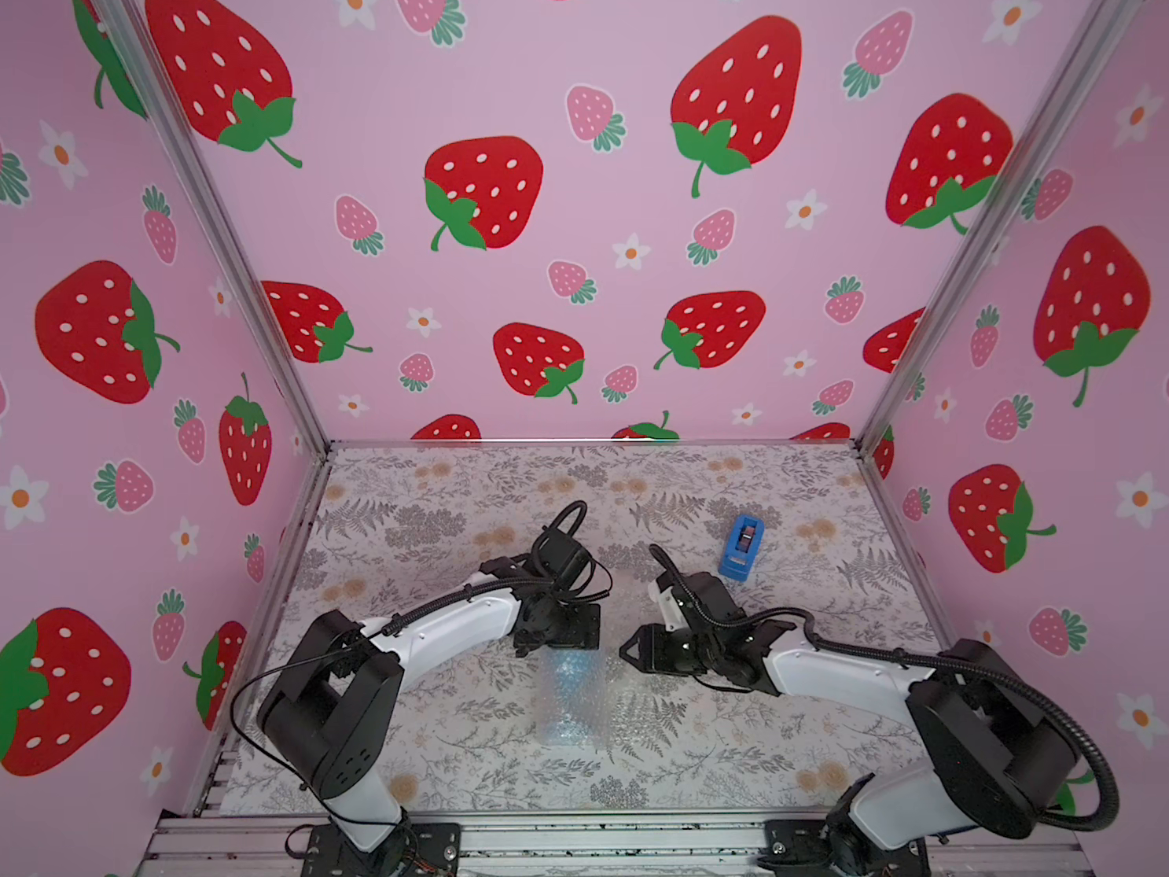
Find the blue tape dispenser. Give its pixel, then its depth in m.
(743, 547), 1.028 m
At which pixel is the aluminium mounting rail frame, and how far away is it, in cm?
(216, 859), 76.3 cm
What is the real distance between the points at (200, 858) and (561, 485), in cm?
80.7
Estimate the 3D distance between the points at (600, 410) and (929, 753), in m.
0.863
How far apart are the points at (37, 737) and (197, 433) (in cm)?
43.7
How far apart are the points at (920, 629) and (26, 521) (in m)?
1.227
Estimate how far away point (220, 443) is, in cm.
91.9
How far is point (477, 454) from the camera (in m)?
1.232
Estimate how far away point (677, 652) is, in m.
0.781
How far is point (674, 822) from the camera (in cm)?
78.6
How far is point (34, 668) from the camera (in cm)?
60.1
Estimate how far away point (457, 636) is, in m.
0.556
